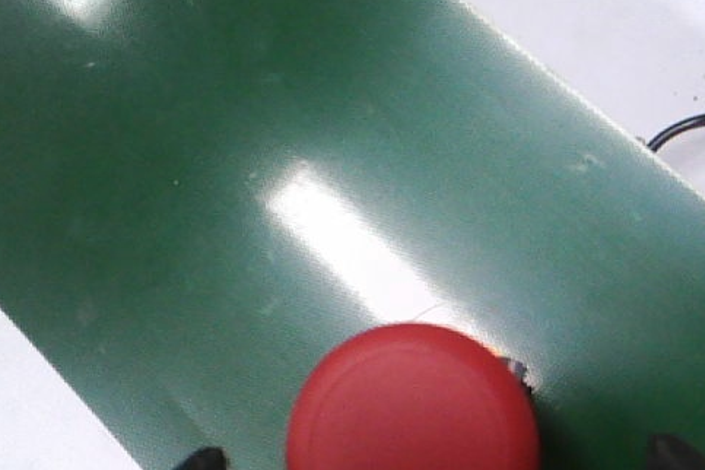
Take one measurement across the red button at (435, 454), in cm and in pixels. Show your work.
Real span ≈ 4.2 cm
Edge pixels: (286, 454), (537, 454)
Apparent span = 537 − 286 = 251 px
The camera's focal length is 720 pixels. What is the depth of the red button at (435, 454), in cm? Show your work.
Distance from the camera = focal length × real span ÷ apparent span = 720 × 4.2 ÷ 251 = 12.0 cm
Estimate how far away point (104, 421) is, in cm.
19.2
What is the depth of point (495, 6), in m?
0.264
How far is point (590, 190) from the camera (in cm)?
18.4
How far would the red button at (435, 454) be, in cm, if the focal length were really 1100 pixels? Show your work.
Distance from the camera = focal length × real span ÷ apparent span = 1100 × 4.2 ÷ 251 = 18.4 cm
